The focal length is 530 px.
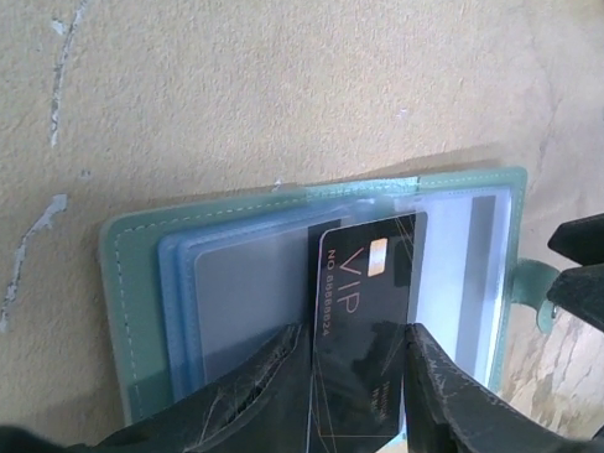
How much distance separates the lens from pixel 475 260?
21.0cm

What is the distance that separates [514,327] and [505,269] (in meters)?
0.05

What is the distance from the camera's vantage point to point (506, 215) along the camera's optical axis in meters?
0.22

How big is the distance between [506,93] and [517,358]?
14.1cm

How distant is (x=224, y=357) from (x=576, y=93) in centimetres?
21.2

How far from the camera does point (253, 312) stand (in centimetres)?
14.7

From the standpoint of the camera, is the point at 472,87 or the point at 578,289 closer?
the point at 578,289

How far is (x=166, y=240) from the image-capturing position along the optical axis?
12.9cm

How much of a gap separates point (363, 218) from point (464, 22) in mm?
84

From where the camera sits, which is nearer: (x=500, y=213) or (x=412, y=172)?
(x=412, y=172)

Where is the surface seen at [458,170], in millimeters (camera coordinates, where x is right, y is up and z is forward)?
(61, 22, 202)

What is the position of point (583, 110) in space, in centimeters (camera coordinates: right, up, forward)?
(14.5, 6.0, 25.7)

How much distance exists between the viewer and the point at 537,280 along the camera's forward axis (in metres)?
0.22

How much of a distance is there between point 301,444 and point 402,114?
108 millimetres

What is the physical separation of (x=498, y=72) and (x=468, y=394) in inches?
6.17

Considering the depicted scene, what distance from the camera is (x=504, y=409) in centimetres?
8.2

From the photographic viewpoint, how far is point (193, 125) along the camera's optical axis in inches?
5.26

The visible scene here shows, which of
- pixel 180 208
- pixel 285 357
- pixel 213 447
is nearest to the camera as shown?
pixel 213 447

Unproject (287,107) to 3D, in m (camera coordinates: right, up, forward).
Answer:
(-0.003, 0.033, 0.149)

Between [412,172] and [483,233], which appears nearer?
[412,172]

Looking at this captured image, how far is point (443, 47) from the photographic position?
18.3 centimetres

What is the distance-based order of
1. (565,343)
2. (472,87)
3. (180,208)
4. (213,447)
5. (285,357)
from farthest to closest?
(565,343) > (472,87) > (180,208) > (285,357) > (213,447)

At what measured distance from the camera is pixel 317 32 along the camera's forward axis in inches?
5.90
